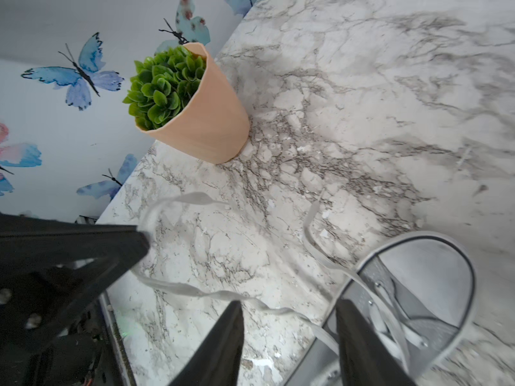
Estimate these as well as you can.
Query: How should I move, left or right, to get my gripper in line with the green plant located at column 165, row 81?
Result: left
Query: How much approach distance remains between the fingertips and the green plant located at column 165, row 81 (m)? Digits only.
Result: 0.248
